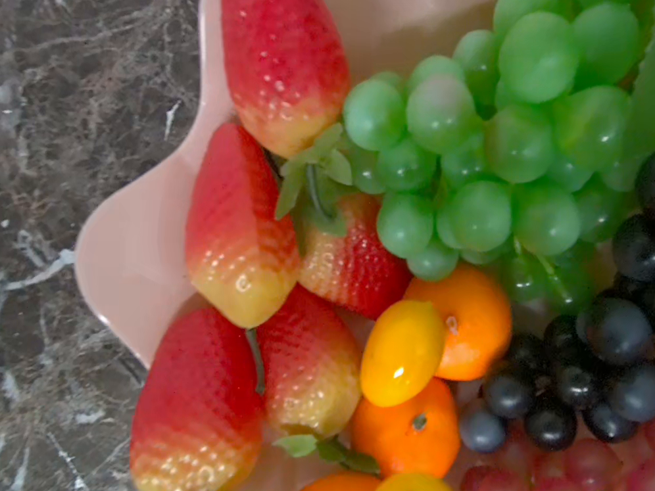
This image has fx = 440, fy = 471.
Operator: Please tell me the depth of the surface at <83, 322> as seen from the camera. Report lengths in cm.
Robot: Approximately 24.5 cm.
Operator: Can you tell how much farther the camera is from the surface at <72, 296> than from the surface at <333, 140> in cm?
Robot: Close to 11.6 cm.
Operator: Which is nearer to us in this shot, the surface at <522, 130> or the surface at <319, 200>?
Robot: The surface at <522, 130> is the nearer one.
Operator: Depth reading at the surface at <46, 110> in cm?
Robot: Its depth is about 25.4 cm.
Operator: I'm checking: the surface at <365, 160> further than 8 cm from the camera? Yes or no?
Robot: yes
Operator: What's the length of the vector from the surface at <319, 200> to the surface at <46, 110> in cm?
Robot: Estimated: 17.5 cm.
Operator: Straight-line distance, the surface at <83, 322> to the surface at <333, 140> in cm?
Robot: My estimate is 17.8 cm.
